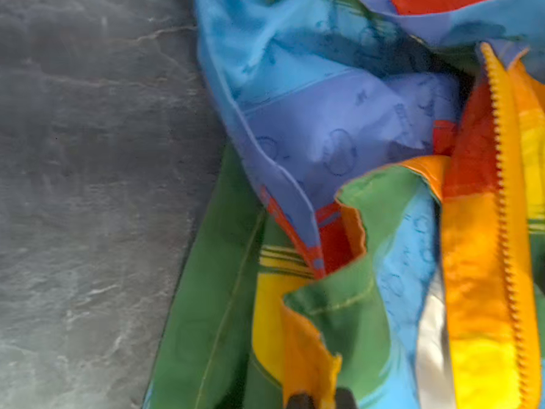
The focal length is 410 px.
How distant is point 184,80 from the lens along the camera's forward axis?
0.547 feet

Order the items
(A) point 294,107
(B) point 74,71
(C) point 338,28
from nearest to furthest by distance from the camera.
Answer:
(B) point 74,71
(A) point 294,107
(C) point 338,28

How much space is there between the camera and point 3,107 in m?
0.133

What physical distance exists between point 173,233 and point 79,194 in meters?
0.037

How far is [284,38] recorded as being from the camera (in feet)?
0.569

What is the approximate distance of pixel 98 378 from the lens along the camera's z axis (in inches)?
6.18

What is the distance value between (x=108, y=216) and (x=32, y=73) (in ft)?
0.162

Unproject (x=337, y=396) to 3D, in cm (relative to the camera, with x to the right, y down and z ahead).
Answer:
(1.3, 3.5, 8.3)

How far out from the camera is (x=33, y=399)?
145 mm

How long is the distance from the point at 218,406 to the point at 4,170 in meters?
0.116

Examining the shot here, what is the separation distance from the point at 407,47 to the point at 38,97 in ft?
0.532

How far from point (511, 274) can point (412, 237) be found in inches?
1.55

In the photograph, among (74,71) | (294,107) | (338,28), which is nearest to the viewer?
(74,71)

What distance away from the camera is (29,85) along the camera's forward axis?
136 mm

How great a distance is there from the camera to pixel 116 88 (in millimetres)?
152

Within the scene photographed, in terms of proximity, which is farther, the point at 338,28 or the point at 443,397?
the point at 338,28

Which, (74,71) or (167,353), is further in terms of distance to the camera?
(167,353)

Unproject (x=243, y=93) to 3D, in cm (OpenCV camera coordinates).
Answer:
(-1.1, -4.2, 16.4)

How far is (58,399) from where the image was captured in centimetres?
14.9

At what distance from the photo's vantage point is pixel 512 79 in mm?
161

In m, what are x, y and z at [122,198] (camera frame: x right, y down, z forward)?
(-0.054, -0.003, 0.156)

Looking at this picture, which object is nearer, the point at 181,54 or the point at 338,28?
the point at 181,54
